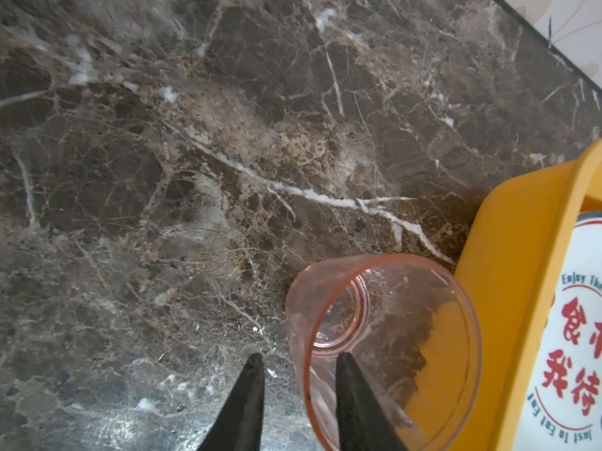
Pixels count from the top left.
**Question:** I'd like the distance from the camera to point column 90, row 47. Use m.
**Answer:** 0.136 m

**Question:** closer to camera: point column 411, row 195 or point column 69, row 232?
**Answer:** Point column 69, row 232

**Question:** How far does point column 143, row 409 lie from the point of view of this shot? Use m.
**Answer:** 0.137 m

